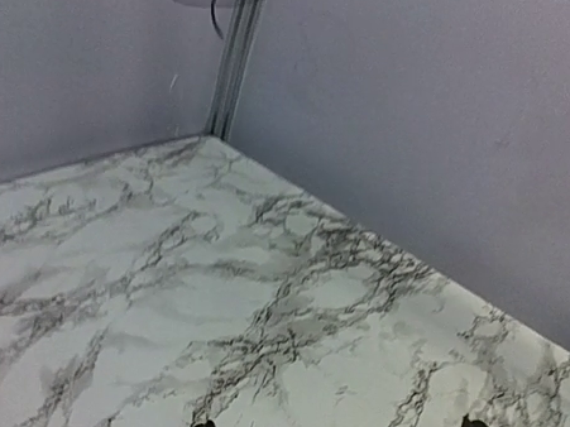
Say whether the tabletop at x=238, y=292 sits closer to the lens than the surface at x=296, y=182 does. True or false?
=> true
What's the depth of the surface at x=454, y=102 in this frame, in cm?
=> 51
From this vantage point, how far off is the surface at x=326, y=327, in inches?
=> 15
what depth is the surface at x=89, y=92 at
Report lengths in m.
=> 0.53
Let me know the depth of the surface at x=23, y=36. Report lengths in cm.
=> 41
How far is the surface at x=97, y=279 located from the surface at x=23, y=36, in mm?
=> 301
